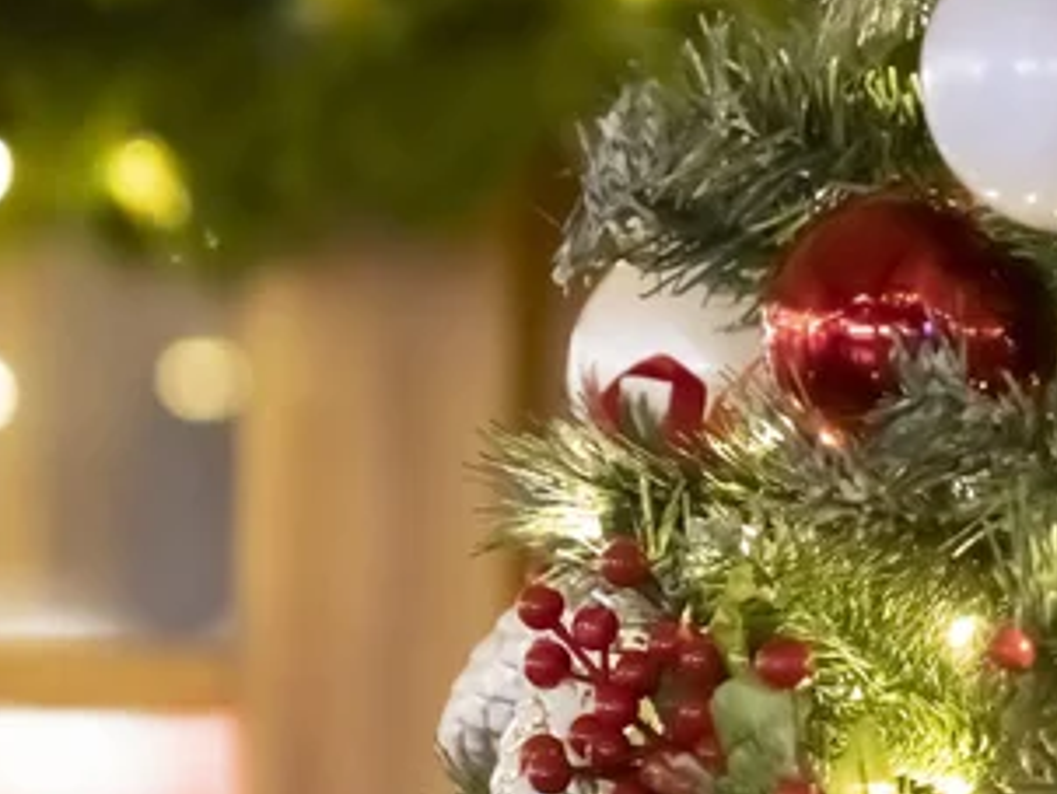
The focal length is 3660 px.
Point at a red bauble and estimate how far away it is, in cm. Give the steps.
Location: (901, 306)
Opposite edges: (764, 309), (1051, 299)
Apparent size = √((1051 − 764)² + (309 − 299)²) = 287 px
Physical size ≈ 8.0 cm
Distance = focal length × physical size / apparent size = 3660 × 8.0 / 287 = 102.0 cm
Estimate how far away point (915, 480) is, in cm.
99.9
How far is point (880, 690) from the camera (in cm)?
102.8
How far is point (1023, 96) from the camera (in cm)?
96.3
